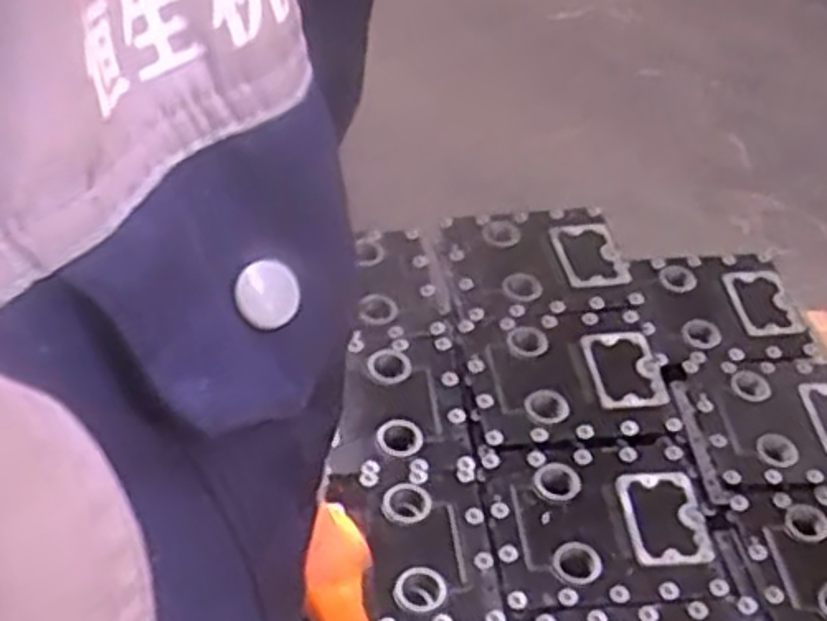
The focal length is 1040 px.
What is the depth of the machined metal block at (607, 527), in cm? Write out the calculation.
Edge pixels: (491, 535), (705, 516)
Real size ≈ 25.3 cm
Apparent size = √((705 − 491)² + (535 − 516)²) = 215 px
Depth = focal length × real size / apparent size = 1040 × 25.3 / 215 = 122.4 cm
